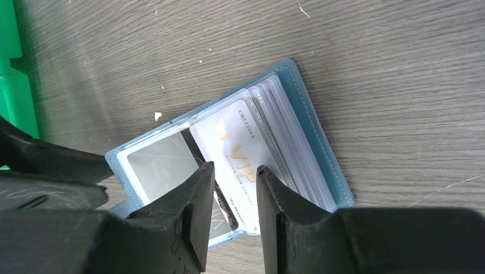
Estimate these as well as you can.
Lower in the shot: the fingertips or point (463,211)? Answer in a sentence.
Point (463,211) is lower in the shot.
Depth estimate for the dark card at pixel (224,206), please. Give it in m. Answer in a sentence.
Its depth is about 0.177m.
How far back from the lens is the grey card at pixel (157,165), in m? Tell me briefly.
Around 0.179m.
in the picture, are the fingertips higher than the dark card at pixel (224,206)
Yes.
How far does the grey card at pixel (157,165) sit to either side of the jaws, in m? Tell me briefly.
Close to 0.056m to the left.
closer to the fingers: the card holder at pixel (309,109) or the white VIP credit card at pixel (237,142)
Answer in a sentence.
That would be the white VIP credit card.
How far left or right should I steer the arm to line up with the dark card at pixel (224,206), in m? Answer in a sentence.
I'd say 0.008m to the left.
